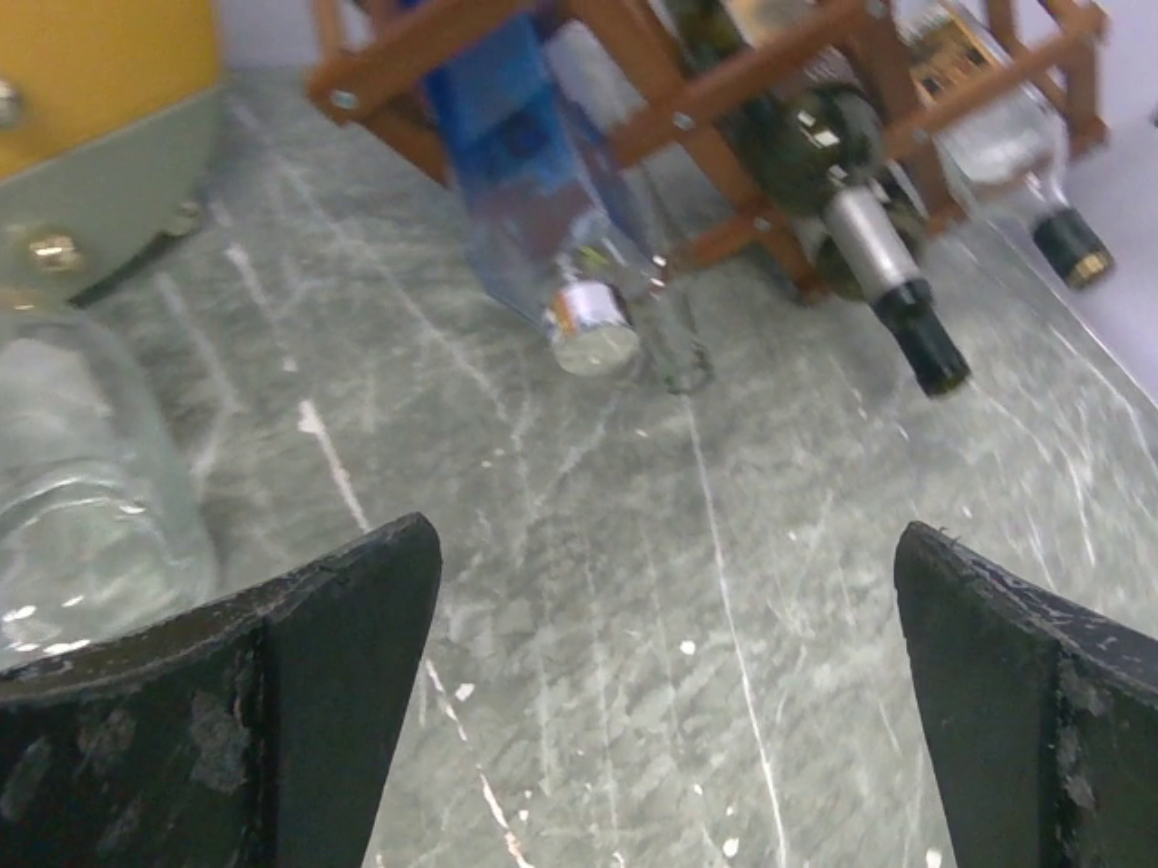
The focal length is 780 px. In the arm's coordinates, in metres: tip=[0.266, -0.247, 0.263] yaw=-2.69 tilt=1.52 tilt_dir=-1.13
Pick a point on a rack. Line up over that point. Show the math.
Rack: at (360, 85)
Going straight down, the gripper lands at: (489, 793)
Gap right in the picture ≈ -0.112 m
Gap up in the picture ≈ 0.227 m
Picture right, in the arm's axes = (cos(yaw), sin(yaw)) = (cos(-2.69), sin(-2.69)) = (-0.900, -0.436)
Picture up, in the arm's axes = (-sin(yaw), cos(yaw)) = (0.436, -0.900)
Move = gap right · picture right + gap up · picture up = -0.112 · (-0.900, -0.436) + 0.227 · (0.436, -0.900) = (0.200, -0.155) m
Goal = tip + move = (0.266, -0.247) + (0.200, -0.155) = (0.466, -0.402) m
Distance to move = √(0.200² + (-0.155)²) = 0.253 m
Lined up before moving (within 0.02 m)? 0.253 ≥ 0.02, so no
